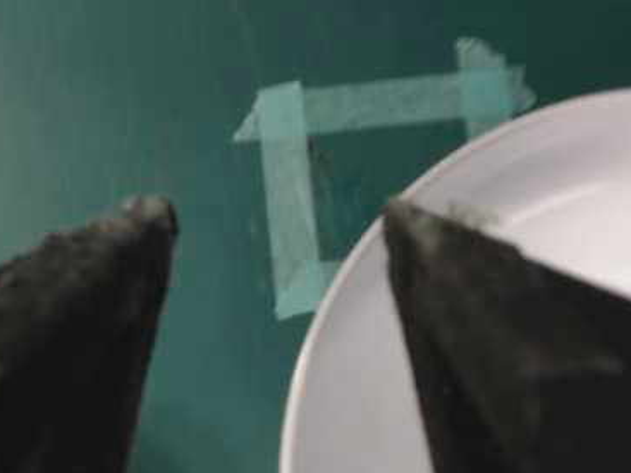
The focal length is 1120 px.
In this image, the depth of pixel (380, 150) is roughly 277 millimetres.
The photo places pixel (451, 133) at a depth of 277 millimetres.
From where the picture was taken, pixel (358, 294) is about 222 millimetres away.
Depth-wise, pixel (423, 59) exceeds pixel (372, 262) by 61 millimetres.
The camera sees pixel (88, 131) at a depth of 280 millimetres.
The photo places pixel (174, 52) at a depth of 281 millimetres.
